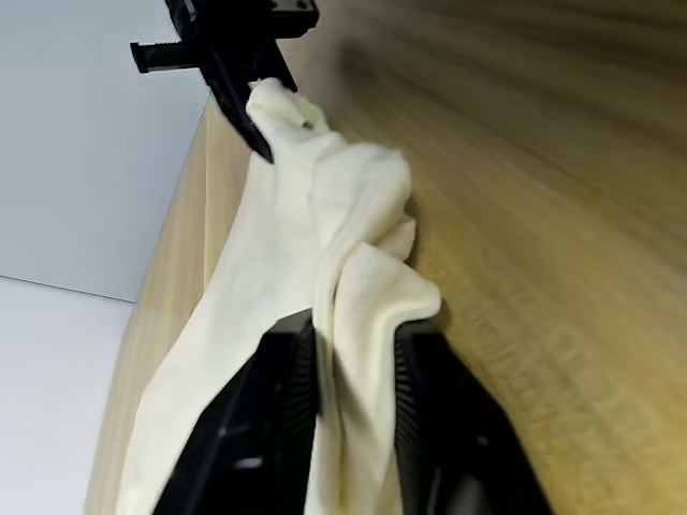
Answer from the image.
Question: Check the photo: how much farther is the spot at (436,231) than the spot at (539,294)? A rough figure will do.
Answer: 26mm

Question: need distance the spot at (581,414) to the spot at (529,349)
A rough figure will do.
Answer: 17mm

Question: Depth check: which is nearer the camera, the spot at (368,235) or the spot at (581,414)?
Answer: the spot at (581,414)

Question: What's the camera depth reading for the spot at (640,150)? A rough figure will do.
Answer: 75mm

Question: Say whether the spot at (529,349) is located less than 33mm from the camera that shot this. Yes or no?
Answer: no

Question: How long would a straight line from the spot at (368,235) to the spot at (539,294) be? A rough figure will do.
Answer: 48mm

